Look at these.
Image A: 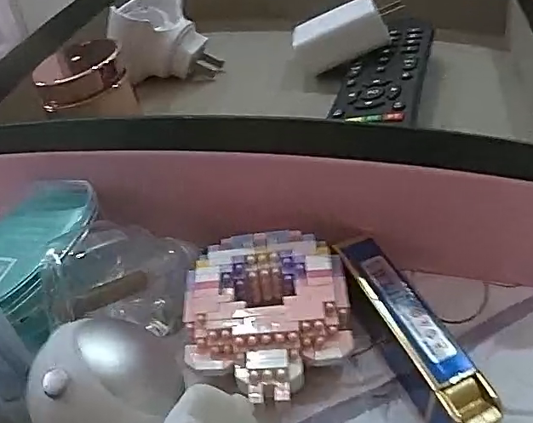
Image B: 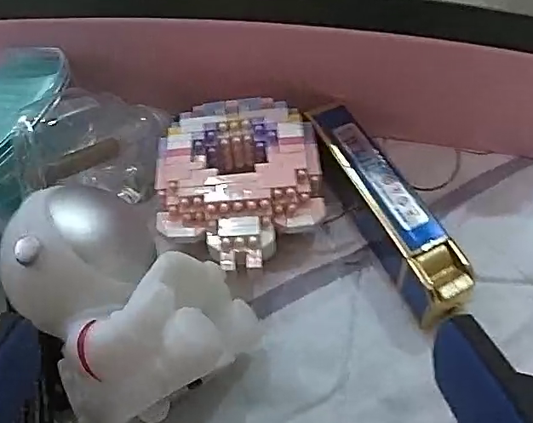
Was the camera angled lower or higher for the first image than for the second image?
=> higher
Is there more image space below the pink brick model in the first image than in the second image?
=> no
